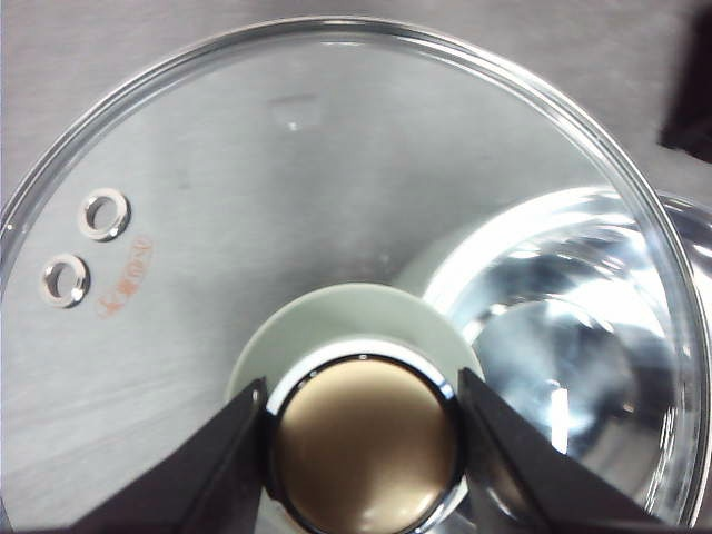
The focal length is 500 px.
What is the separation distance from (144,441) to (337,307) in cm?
30.9

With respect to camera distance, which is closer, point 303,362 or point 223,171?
point 303,362

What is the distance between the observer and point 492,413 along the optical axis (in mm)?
103

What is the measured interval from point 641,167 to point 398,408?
39.5cm

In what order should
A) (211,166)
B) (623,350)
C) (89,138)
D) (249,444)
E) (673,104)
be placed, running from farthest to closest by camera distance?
1. (673,104)
2. (211,166)
3. (623,350)
4. (89,138)
5. (249,444)

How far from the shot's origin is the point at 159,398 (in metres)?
0.37

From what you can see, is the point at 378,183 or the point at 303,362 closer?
the point at 303,362

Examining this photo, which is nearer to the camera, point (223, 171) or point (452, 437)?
point (452, 437)

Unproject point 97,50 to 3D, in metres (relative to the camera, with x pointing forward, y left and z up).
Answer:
(0.392, 0.211, 0.167)

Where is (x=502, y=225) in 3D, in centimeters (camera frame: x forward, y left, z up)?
(24.5, -6.4, 2.0)

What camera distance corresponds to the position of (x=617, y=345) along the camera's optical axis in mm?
361

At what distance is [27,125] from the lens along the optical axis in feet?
1.25

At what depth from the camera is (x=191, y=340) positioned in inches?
14.76

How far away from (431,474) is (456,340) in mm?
42

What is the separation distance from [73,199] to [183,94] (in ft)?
0.37

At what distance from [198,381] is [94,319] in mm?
88

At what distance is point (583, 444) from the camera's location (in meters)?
0.35

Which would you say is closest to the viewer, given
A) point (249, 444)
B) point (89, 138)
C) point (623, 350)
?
point (249, 444)

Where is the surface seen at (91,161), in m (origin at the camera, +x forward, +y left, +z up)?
(0.383, 0.210, 0.079)

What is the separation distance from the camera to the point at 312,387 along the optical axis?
10.6 cm

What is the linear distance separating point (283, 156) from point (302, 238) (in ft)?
0.22

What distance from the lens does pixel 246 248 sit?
0.39 metres

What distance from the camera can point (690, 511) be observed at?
0.529ft
